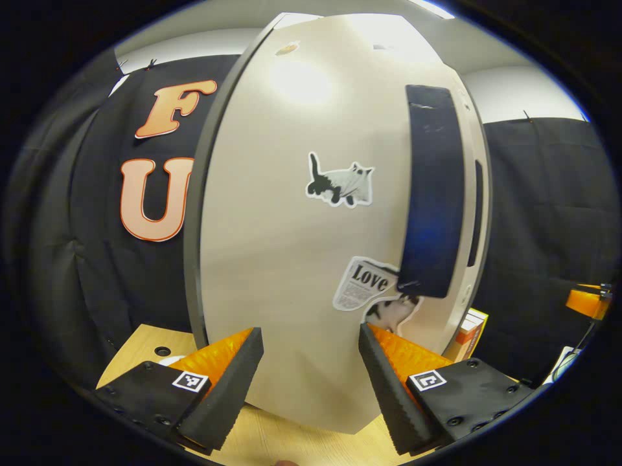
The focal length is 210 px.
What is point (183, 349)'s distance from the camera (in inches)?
19.82

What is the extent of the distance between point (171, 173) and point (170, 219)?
0.179m

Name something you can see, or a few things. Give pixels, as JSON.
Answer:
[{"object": "tall black bar handle", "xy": [431, 194]}]

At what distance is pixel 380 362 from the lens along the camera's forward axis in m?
0.088

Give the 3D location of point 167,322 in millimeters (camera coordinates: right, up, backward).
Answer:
(-580, -409, -616)

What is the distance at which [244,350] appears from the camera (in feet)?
0.341

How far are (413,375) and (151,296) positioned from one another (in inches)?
34.28

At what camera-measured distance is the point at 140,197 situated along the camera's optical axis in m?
0.536

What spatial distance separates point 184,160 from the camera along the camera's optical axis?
0.559 metres

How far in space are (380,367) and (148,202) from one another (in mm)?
781

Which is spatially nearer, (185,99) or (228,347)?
(228,347)

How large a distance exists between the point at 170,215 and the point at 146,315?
1.649 feet

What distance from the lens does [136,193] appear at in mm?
528

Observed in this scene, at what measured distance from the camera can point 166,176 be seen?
55.1cm

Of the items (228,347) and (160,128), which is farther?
(160,128)

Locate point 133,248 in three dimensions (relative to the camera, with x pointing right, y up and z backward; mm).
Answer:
(-652, -63, -556)

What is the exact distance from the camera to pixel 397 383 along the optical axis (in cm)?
6.4
